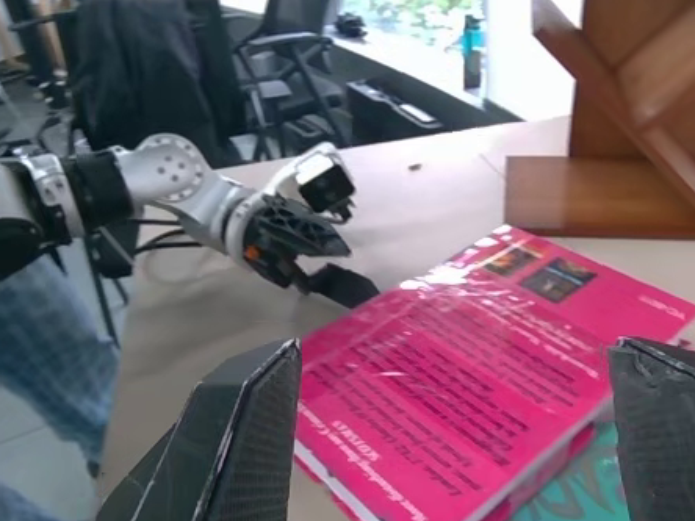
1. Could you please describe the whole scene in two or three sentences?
A pale table holds a bright pink book with printed text, with a brown wooden structure behind it. A silver and black robot arm reaches in from the left, and dark gripper fingers frame the bottom of the view. In the background there are office chairs and a bright window.
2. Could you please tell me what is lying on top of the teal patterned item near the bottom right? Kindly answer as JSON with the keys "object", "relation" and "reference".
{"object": "pink book", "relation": "on top of", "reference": "teal patterned item"}
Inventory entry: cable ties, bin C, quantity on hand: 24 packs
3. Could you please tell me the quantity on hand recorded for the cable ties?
The recorded quantity on hand is 24 packs.
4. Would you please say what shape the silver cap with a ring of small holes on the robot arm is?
Round, like a disc
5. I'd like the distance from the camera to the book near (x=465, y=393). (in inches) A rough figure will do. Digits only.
13
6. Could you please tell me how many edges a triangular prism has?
Nine edges
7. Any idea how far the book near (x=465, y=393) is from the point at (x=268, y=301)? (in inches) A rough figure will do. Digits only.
9
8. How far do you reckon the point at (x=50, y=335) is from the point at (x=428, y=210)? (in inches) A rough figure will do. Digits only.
25
